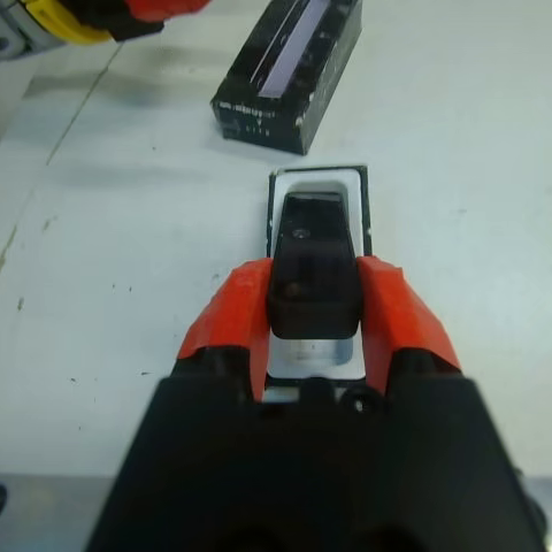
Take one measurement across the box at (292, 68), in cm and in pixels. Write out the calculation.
Physical size: about 5.5 cm
Endpoints: (244, 47), (335, 87)
Size in pixels = sqrt((335 - 244)^2 + (87 - 47)^2) = 99 px
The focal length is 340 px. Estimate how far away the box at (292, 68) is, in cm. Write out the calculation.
Distance from the camera = focal length * physical size / size in pixels = 340 * 5.5 / 99 = 18.9 cm
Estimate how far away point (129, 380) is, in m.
0.165
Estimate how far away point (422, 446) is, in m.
0.051
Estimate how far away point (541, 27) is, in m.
0.208
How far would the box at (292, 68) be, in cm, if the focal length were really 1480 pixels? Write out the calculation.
Distance from the camera = focal length * physical size / size in pixels = 1480 * 5.5 / 99 = 82.2 cm
